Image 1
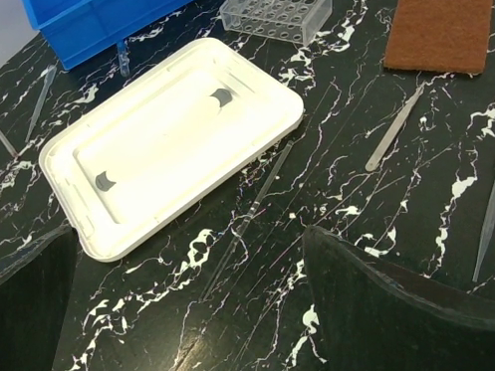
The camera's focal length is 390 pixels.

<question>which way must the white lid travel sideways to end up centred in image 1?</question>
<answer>right</answer>
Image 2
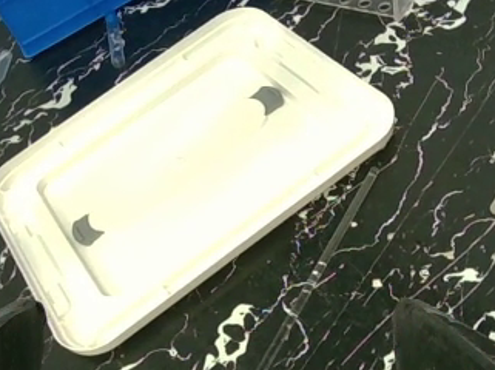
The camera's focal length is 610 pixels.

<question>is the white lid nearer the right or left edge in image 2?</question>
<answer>left</answer>
